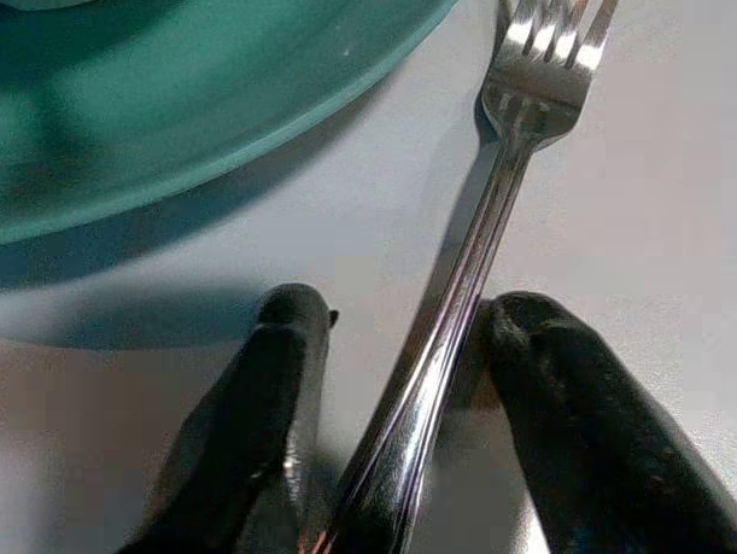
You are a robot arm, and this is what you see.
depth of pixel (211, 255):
11cm
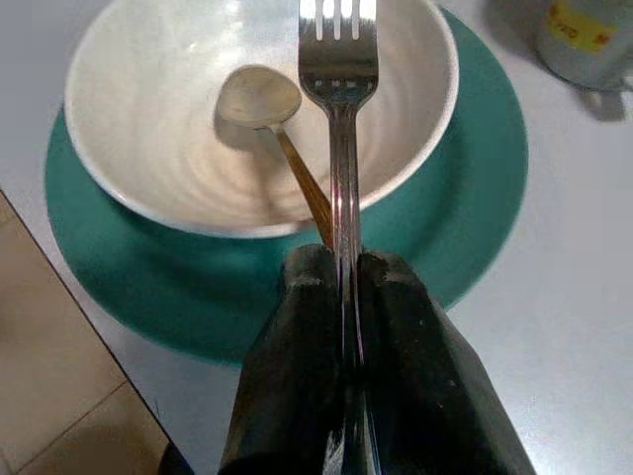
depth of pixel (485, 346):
16cm
